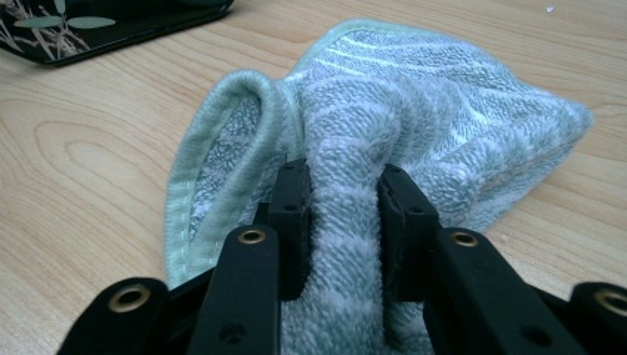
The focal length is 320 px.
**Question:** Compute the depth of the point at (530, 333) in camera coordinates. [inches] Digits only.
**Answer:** 1.8

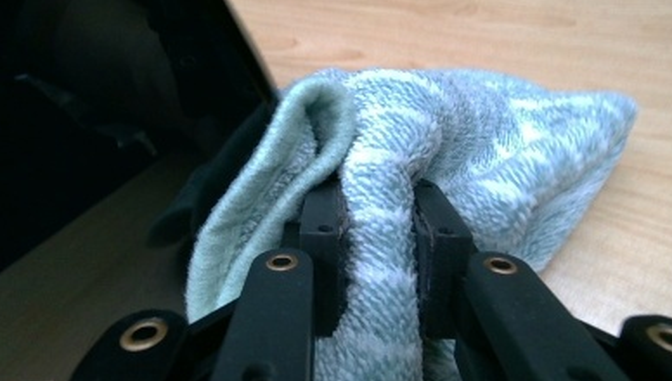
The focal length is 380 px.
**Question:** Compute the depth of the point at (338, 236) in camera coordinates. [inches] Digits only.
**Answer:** 2.9

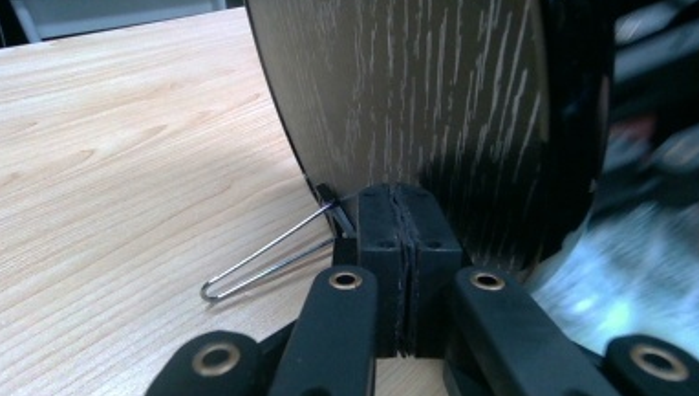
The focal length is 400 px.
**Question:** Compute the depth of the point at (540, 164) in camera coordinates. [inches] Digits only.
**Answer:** 2.7

